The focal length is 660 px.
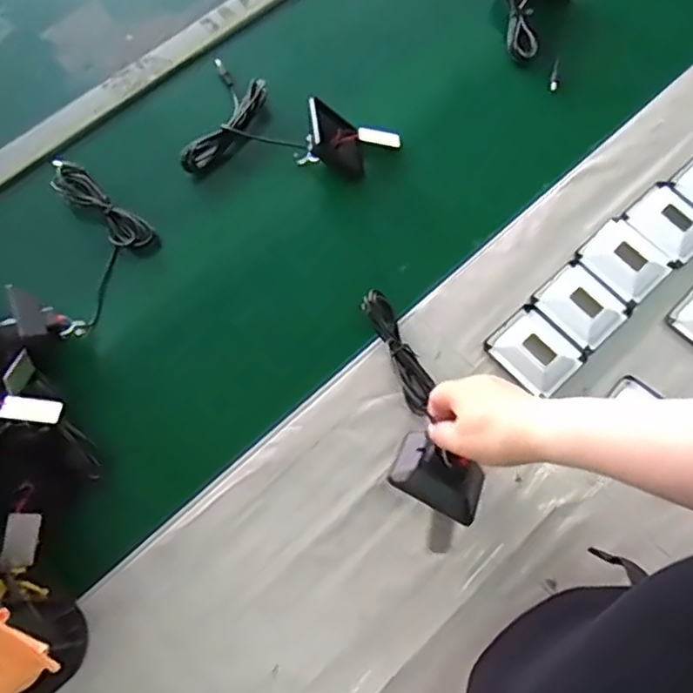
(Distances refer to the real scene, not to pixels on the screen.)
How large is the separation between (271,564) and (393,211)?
380 millimetres

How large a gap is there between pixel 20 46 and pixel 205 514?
2.025 ft

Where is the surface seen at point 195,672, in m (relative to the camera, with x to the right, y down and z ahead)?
(-0.124, 0.268, 0.541)

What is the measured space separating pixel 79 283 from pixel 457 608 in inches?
21.70

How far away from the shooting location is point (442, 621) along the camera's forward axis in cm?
56.0

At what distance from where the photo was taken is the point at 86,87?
0.752 m

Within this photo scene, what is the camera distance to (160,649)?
1.783 ft

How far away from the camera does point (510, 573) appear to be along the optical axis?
1.872 feet

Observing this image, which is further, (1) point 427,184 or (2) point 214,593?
(1) point 427,184

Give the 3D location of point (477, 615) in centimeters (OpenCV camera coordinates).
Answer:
(11.2, 23.0, 55.9)

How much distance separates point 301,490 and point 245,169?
365 mm

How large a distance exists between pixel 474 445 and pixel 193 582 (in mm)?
277

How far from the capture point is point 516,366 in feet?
2.049

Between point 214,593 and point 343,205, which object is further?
point 343,205

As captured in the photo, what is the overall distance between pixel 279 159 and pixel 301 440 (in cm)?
32.8

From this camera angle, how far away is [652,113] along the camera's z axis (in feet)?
2.405

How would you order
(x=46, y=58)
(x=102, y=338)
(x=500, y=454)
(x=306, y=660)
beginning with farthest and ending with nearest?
(x=46, y=58)
(x=102, y=338)
(x=306, y=660)
(x=500, y=454)

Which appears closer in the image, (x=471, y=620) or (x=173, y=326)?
(x=471, y=620)

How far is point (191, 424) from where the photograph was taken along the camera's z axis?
67.9 cm

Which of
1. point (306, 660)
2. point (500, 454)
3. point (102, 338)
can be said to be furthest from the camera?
point (102, 338)

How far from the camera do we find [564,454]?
41.4 centimetres

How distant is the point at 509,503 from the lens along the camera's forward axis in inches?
23.14

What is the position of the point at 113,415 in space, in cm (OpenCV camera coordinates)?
(-23.4, 7.0, 66.1)
